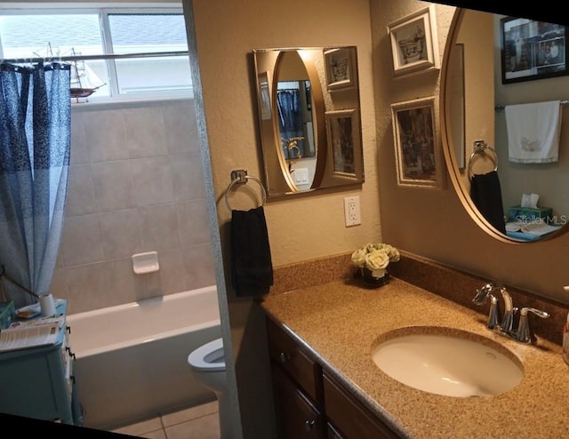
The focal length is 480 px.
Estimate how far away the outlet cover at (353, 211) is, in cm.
195.6
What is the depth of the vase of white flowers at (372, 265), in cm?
182.5
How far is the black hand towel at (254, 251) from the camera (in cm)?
174.1
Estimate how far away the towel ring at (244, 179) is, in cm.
174.8
